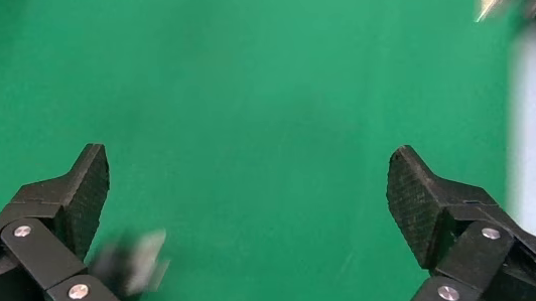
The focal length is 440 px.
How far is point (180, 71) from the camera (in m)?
0.29
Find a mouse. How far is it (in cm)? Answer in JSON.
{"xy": [130, 259], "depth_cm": 26.8}
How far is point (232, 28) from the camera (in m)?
0.29
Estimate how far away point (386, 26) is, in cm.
29.7
